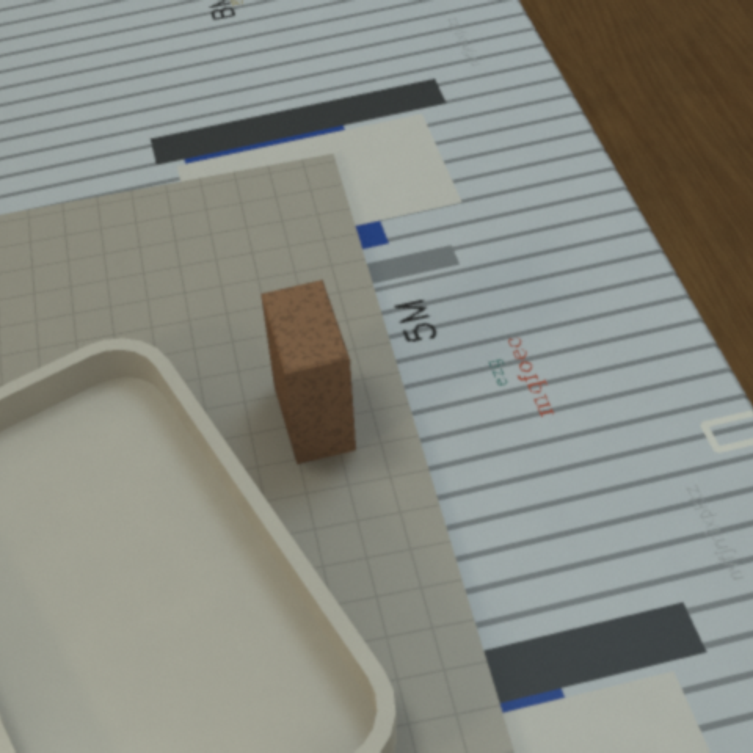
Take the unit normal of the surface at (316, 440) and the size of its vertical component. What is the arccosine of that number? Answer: approx. 90°
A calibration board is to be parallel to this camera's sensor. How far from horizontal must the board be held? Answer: approx. 38°
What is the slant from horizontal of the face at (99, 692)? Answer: approx. 0°
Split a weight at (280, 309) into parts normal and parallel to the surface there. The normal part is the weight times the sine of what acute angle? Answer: approx. 90°
